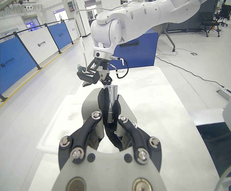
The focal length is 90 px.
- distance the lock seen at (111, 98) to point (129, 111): 0.03 meters
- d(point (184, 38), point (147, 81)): 3.67 meters
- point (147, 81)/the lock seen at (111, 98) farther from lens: Point (147, 81)
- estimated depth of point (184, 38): 2.71 meters
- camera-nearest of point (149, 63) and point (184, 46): Point (149, 63)
